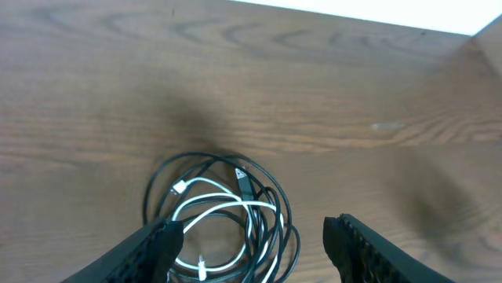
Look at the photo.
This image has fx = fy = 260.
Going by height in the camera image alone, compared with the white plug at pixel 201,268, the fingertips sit higher.
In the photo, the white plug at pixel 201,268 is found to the left of the gripper.
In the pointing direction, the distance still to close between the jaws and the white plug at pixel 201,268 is 13.1 cm.
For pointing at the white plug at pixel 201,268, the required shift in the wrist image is down.
